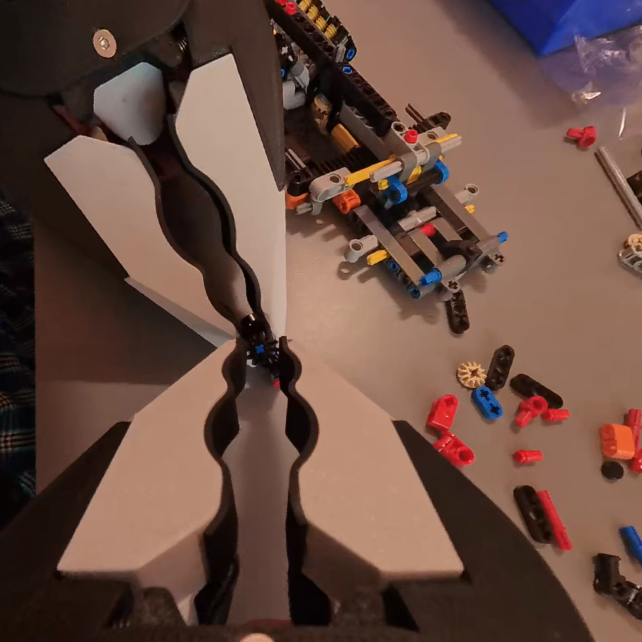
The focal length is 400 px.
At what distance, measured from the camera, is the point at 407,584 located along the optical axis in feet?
0.195

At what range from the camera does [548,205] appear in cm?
25.9

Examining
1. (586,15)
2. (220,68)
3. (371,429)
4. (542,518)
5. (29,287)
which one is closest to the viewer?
(371,429)

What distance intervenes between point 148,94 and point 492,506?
15.7cm

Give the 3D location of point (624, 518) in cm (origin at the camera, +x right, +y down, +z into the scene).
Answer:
(12.8, 8.8, 18.4)

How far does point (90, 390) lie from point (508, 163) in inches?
10.16

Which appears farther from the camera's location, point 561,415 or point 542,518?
point 561,415

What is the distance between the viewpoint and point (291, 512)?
0.070 m

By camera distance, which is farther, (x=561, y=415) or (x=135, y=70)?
(x=561, y=415)

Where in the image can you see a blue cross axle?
[260,349]

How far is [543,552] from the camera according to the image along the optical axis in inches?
6.68

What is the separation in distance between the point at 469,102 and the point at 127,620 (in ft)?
1.025

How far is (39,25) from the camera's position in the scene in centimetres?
10.7

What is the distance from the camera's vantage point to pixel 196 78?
0.420ft

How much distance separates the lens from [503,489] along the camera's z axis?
178mm

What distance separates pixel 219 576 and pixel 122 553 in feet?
0.312

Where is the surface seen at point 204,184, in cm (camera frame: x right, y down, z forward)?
(-4.1, -4.5, 14.1)

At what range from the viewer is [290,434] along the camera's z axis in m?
0.108
